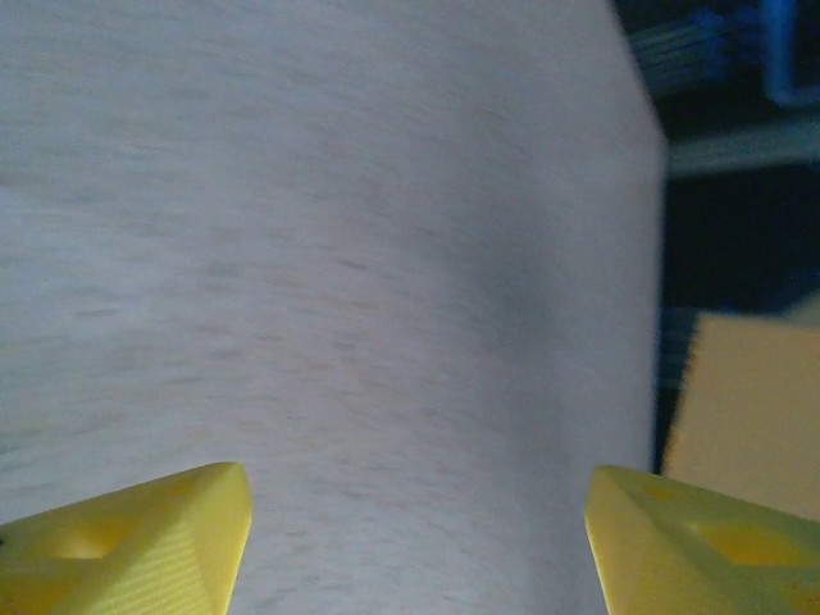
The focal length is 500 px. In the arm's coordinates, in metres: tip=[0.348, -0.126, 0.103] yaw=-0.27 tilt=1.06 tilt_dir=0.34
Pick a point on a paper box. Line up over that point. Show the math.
Paper box: at (756, 410)
Going straight down, the gripper lands at: (161, 431)
Gap right in the image ≈ 0.225 m
Gap up in the image ≈ -0.010 m, after correcting for the viewing angle (in raw pixels, the point is above the landing spot)
Image right, in the arm's axes = (cos(yaw), sin(yaw)) = (cos(-0.27), sin(-0.27)) = (0.964, -0.267)
Image up, in the arm's axes = (-sin(yaw), cos(yaw)) = (0.267, 0.964)
Move = gap right · image right + gap up · image up = 0.225 · (0.964, -0.267) + (-0.010) · (0.267, 0.964) = (0.214, -0.070) m
Goal = tip + move = (0.348, -0.126) + (0.214, -0.070) = (0.562, -0.196) m
Distance to move = √(0.214² + (-0.070)²) = 0.225 m
Lined up before the move (within 0.02 m)? 0.225 ≥ 0.02, so no
